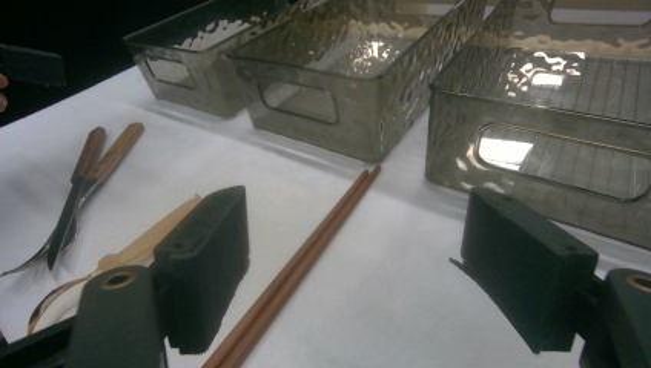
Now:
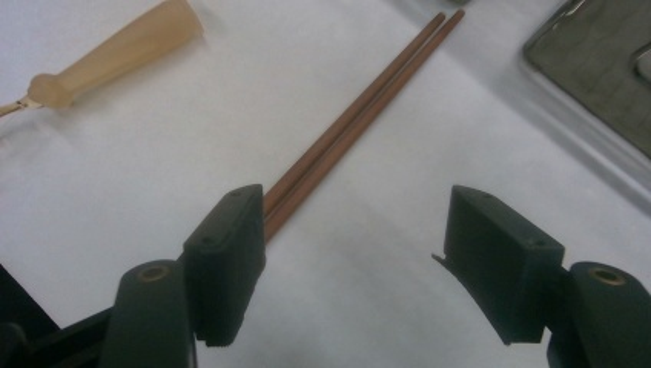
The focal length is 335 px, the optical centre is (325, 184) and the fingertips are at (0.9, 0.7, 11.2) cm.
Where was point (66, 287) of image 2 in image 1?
out of view
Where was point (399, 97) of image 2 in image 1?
[347, 222]
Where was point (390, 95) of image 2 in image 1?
[340, 223]
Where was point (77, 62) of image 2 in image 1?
[131, 242]
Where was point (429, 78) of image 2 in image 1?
[365, 207]
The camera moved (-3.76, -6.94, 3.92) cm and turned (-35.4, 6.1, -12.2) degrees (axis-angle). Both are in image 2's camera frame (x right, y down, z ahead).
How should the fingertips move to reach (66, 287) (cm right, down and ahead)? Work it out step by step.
Same point in image 1: out of view, so can't triangulate
Depth by eye ≈ 14.2 cm
Right of the camera = (x - centre x) * depth / focal length = (66 - 325) * 14.2 / 335 = -11.0 cm
Down from the camera = (y - centre y) * depth / focal length = (287 - 184) * 14.2 / 335 = 4.4 cm
From the fingertips = (right, down, depth) - fingertips = (-11.0, 4.4, 14.2) - (0.9, 0.7, 11.2) = (-11.9, 3.7, 3.0) cm
Between the fingers? no
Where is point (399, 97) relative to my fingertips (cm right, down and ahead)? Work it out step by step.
Same point in image 1: (347, 222)
Lens distortion: small
Corrected for the turn = (347, 222) rotated by (35.4, -6.1, 12.2) degrees = (326, 1)
Shift in y = 1 - 97 = -96 px
Pixels from centre = 1 - 184 = -183 px
Depth = (focal length * move down - pixels from centre * move ahead) / shift = (335 * (-6.94) - (-183) * 3.92) / (-96) = (-2324.9 - (-717.36)) / (-96) = -1607.54 / (-96) = 16.7 cm
Right of the camera = (x - centre x) * depth / focal length = (399 - 325) * 16.7 / 335 = 3.7 cm
Down from the camera = (y - centre y) * depth / focal length = (97 - 184) * 16.7 / 335 = -4.3 cm
From the fingertips = (right, down, depth) - fingertips = (3.7, -4.3, 16.7) - (0.9, 0.7, 11.2) = (2.8, -5.0, 5.5) cm
Between the fingers? no
